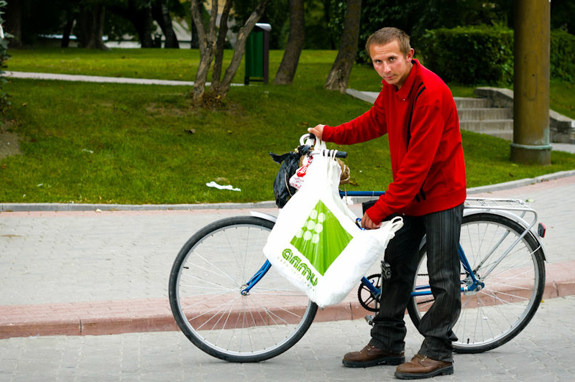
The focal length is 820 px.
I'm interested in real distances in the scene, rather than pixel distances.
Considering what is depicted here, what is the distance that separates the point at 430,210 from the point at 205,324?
5.24 feet

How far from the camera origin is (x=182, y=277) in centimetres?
476

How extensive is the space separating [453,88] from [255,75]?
5642 mm

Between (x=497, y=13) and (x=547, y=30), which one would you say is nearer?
(x=547, y=30)

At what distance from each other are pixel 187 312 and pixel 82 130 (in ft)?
26.3

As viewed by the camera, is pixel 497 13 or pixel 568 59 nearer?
pixel 568 59

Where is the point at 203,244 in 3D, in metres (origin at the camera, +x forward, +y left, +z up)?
(4.64, 0.48, -0.30)

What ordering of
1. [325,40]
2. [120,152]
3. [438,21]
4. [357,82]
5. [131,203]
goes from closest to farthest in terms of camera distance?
[131,203], [120,152], [357,82], [438,21], [325,40]

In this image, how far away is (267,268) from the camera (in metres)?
4.78

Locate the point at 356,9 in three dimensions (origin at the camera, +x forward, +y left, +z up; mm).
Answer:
(17429, -1483, 3879)

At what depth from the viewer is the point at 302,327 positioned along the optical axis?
4861 mm

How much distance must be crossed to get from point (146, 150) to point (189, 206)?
8.04ft

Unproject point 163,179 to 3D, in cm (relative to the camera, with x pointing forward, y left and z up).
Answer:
(1089, 166, 16)

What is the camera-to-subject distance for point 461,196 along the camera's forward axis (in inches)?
180

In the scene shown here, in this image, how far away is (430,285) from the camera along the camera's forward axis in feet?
15.4

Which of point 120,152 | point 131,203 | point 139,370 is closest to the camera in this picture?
point 139,370

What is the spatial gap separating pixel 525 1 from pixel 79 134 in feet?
24.4

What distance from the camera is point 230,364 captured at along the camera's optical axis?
487 cm

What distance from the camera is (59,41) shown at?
51143mm

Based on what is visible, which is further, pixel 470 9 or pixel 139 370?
pixel 470 9

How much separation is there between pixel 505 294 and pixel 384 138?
9476 mm

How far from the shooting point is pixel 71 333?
5.38 meters

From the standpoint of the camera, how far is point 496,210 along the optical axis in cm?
494
